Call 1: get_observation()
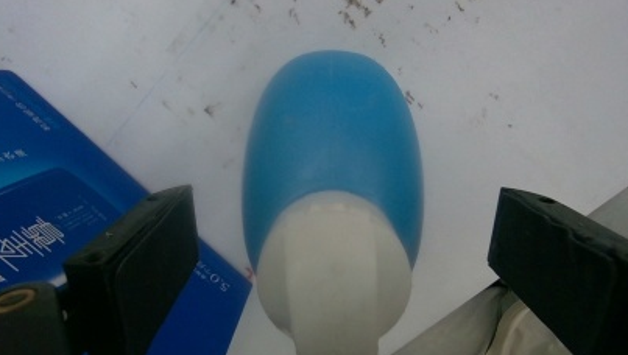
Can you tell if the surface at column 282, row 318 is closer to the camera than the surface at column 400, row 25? yes
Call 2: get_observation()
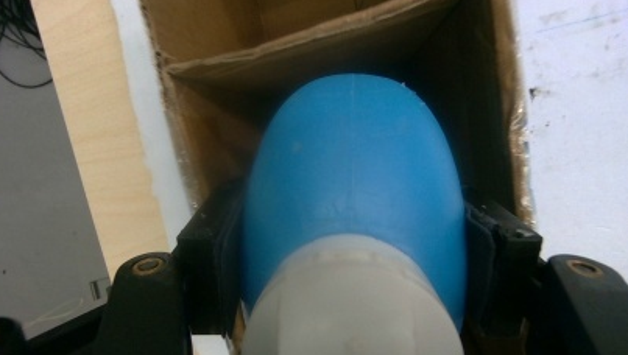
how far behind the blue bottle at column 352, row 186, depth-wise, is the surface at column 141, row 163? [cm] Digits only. 23.0
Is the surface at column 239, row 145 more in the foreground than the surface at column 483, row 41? no
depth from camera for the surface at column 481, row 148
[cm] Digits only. 9.0
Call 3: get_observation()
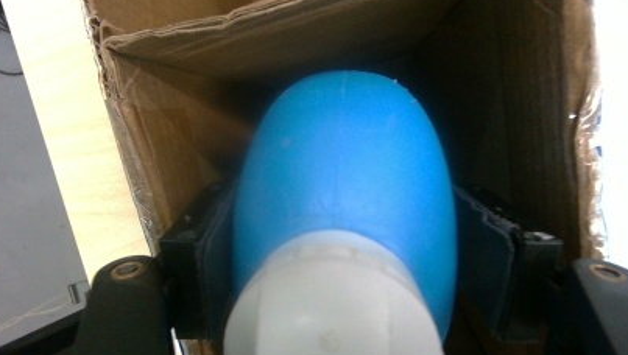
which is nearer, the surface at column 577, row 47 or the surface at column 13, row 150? surface at column 577, row 47
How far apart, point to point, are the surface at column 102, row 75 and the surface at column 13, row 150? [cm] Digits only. 129.6
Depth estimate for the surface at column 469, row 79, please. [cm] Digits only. 11.4
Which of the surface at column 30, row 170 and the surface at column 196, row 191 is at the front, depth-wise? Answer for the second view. surface at column 196, row 191
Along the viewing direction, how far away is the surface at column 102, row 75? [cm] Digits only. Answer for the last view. 7.4
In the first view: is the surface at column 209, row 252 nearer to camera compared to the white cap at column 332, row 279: no
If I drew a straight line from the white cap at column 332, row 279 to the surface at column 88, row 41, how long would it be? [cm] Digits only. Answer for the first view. 26.7
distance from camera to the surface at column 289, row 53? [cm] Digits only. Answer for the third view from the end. 23.5
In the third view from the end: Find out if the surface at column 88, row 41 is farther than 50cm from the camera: no
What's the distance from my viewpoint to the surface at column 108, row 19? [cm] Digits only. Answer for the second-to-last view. 29.2
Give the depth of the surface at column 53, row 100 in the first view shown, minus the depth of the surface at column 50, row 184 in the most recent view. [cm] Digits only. -76.9
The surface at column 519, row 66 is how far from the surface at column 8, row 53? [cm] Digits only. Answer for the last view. 134.9
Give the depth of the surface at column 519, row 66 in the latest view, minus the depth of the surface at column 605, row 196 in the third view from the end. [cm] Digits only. -17.4
